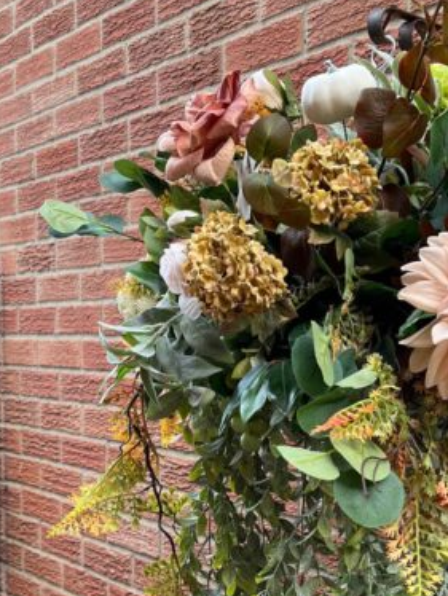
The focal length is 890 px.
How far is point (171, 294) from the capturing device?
0.95 m

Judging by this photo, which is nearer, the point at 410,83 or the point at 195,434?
the point at 410,83

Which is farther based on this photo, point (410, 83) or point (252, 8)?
point (252, 8)

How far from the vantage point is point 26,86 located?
263 centimetres

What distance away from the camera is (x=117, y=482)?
3.65 ft

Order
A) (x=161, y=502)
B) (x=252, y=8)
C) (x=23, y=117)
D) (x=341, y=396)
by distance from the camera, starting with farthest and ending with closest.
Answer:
(x=23, y=117), (x=252, y=8), (x=161, y=502), (x=341, y=396)

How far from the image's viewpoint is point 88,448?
2273 mm

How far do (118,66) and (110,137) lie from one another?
166 millimetres

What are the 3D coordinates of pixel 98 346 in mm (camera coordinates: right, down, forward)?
(-310, 123, 2215)

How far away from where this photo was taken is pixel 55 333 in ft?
7.99

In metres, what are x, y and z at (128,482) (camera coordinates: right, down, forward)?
(-0.12, 0.23, 1.12)

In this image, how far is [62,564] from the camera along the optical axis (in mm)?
2388

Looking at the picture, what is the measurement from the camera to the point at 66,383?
2.38 meters

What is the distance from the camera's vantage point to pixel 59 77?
8.04ft

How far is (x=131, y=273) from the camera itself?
104cm

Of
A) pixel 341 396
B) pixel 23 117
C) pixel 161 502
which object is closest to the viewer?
pixel 341 396

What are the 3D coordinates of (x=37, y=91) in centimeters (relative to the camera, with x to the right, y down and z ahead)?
(-51, -56, 257)

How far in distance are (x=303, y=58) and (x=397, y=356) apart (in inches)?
35.4

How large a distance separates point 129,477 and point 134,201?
1044mm

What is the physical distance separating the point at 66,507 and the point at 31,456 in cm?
25

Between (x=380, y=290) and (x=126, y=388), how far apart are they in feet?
1.40

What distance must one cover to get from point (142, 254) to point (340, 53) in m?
0.68

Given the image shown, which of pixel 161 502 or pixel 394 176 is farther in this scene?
pixel 161 502
